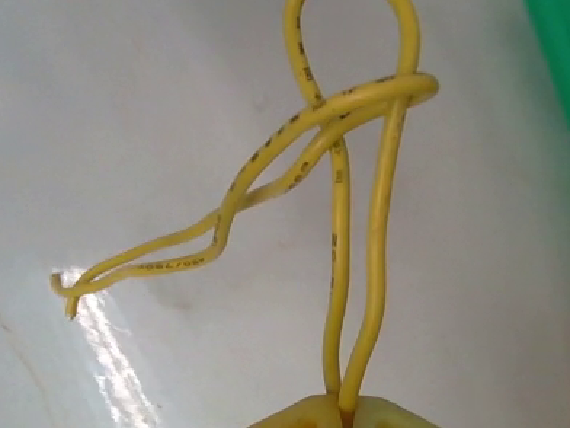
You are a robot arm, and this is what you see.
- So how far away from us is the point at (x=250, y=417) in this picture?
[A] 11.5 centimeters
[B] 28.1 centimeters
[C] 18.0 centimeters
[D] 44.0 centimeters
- C
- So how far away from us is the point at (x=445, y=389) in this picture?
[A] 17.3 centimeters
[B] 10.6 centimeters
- A
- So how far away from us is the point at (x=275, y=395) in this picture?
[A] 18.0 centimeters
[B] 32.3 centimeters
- A
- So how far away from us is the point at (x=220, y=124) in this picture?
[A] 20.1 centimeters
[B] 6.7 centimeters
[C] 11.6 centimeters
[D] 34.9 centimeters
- A
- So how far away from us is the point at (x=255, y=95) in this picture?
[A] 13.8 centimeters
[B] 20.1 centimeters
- B
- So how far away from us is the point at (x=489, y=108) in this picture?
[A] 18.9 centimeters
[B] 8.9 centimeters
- A
